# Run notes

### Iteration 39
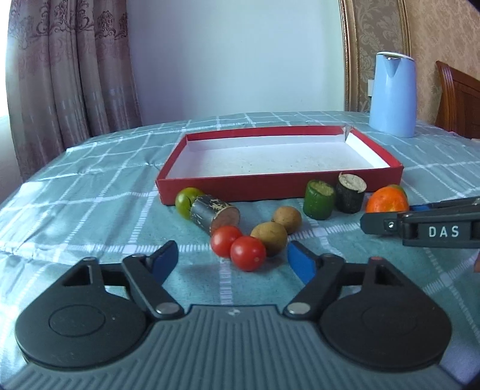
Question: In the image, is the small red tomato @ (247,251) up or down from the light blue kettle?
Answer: Down

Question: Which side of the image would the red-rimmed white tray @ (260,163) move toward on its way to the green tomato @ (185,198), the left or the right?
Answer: Left

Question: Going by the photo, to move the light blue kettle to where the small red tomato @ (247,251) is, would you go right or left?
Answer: Left


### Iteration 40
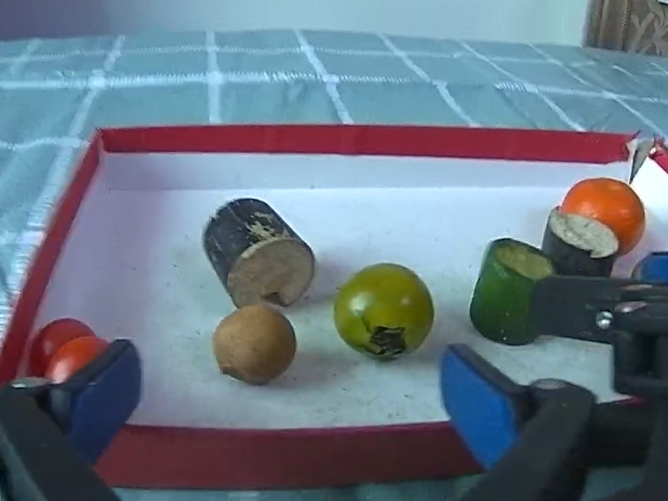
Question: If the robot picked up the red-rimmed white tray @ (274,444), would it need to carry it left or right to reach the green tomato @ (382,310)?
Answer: Right

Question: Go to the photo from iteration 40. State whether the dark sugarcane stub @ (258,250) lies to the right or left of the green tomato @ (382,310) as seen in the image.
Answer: Left

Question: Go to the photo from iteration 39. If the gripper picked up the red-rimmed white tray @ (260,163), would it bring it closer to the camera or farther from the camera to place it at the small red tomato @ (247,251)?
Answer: Closer

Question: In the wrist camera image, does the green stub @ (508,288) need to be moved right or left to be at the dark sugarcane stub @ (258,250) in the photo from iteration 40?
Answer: Left

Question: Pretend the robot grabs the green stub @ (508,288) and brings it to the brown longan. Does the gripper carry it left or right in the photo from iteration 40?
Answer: Left

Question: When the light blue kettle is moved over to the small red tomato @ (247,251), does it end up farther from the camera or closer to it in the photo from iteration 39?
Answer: Closer

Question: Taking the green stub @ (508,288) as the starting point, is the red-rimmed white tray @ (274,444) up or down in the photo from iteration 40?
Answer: Down

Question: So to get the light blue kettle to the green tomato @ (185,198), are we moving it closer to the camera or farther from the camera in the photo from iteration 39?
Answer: Closer

